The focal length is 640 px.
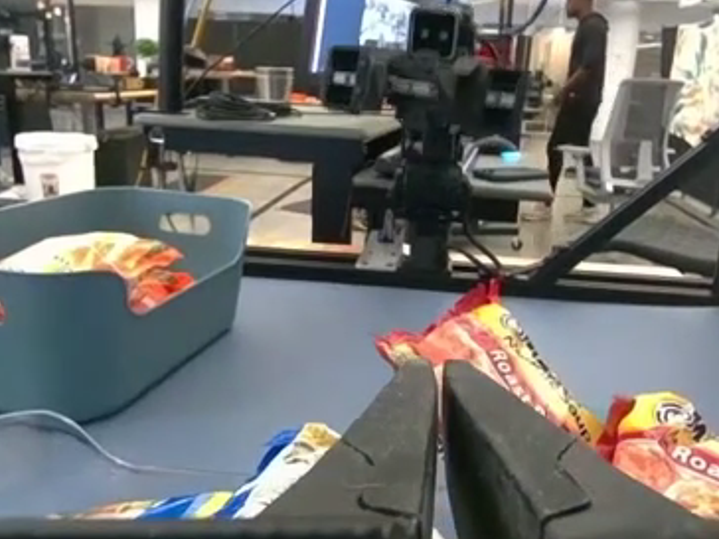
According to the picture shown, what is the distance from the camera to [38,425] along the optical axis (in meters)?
0.450

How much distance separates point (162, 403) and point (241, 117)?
0.899 meters

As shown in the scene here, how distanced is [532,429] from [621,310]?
0.713 metres

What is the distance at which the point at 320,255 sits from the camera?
844 mm

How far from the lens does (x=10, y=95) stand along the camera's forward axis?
156.99 inches

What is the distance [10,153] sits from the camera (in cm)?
421.7

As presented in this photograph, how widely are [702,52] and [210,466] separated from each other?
15.681ft

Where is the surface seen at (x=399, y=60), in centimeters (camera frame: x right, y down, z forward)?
(3.8, -19.3, 59.1)

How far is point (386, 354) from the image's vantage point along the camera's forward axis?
12.58 inches

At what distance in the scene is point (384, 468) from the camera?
67mm

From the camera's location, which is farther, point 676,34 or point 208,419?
point 676,34

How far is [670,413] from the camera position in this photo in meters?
0.322

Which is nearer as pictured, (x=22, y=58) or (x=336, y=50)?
(x=336, y=50)

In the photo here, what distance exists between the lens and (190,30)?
1260 mm

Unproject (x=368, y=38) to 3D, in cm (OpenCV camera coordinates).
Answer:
(1.7, -41.6, 115.4)

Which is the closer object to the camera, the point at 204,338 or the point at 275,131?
the point at 204,338

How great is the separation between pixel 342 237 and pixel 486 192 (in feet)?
0.912

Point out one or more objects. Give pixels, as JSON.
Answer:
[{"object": "standing person", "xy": [585, 50]}]
